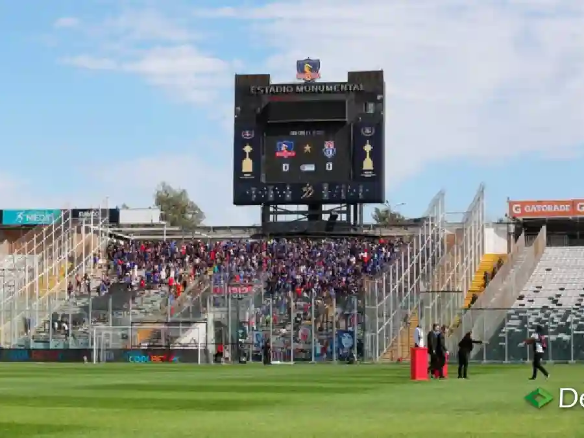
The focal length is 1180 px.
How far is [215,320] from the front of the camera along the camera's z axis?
5942 cm

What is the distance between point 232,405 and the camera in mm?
22088

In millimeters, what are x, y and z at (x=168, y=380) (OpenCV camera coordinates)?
(-3533, 4618, 33669)

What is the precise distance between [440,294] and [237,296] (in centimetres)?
1035

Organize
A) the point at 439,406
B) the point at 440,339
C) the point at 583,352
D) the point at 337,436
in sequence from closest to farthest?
the point at 337,436
the point at 439,406
the point at 440,339
the point at 583,352

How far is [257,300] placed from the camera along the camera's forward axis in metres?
59.7

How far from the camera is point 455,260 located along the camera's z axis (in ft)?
200

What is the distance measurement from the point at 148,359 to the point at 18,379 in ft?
80.8

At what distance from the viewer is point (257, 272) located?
6880 cm

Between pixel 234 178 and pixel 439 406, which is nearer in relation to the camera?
pixel 439 406

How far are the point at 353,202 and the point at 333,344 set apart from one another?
7.63 metres

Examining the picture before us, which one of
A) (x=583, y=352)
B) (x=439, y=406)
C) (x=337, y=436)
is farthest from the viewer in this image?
(x=583, y=352)

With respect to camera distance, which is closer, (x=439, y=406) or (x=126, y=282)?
(x=439, y=406)

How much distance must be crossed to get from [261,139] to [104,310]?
12090 mm

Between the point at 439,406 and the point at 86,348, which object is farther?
the point at 86,348

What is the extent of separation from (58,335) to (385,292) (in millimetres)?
17338

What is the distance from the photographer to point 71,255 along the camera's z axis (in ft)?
241

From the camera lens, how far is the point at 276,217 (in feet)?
205

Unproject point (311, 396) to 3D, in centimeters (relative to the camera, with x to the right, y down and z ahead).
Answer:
(42, 379, 2514)

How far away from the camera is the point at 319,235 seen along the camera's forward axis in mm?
61946

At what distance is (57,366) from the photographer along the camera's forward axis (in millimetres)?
48947

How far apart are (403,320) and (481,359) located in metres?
4.10

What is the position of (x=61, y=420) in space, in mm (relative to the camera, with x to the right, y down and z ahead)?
(-3471, 3037, 17716)
